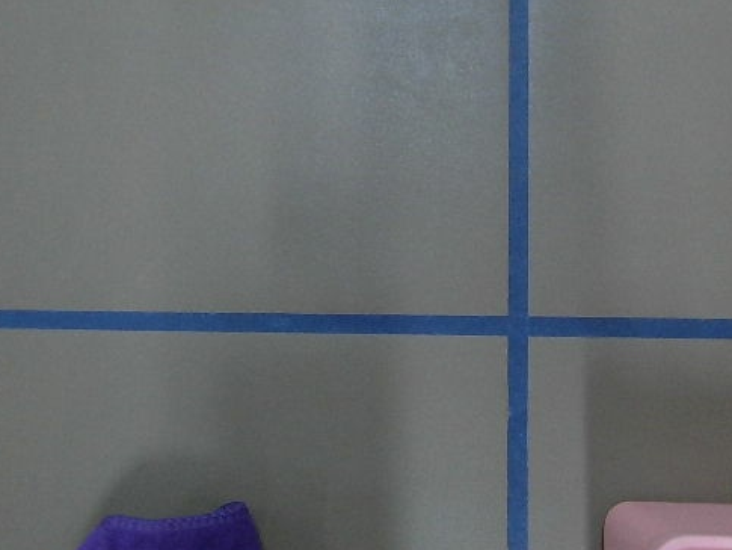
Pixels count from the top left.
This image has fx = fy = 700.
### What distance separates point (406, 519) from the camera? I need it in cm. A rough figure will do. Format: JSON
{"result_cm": 35}

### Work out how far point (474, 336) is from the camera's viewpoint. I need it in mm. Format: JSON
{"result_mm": 352}

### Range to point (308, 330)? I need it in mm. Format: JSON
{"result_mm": 361}

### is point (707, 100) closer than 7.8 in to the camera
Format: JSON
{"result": false}

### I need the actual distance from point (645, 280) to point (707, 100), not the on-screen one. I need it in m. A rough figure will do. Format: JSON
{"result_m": 0.10}

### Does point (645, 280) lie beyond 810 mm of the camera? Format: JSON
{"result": false}

